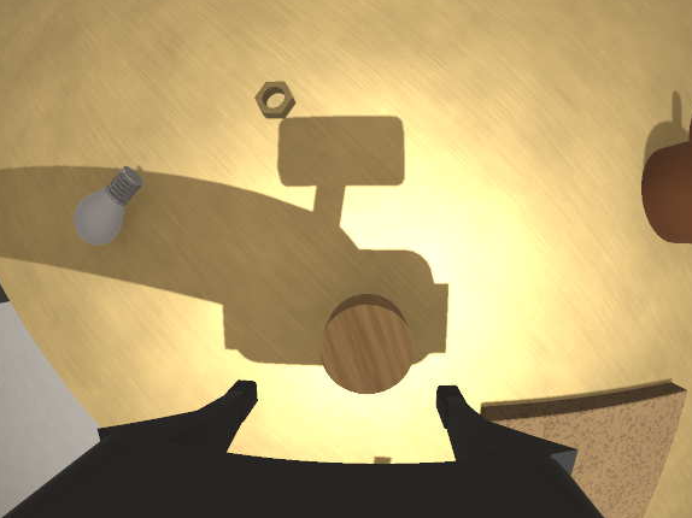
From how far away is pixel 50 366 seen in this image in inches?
42.49

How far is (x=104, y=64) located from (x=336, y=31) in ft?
0.554

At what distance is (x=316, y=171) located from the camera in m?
0.203

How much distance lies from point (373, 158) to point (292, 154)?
0.148ft

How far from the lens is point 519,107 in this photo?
195 millimetres

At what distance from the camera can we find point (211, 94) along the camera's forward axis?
20.3cm

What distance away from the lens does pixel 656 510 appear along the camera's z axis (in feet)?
0.675

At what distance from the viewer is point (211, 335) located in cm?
21.2

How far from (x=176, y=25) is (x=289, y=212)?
156mm

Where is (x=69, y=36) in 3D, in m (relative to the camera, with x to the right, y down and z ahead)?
(-0.224, -0.176, 0.205)

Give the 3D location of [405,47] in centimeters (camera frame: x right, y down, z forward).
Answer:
(3.4, -12.5, 19.6)

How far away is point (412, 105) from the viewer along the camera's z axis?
198 millimetres

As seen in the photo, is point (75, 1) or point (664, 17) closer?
point (664, 17)

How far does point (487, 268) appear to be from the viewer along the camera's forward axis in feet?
0.662

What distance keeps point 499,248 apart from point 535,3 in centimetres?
17.3
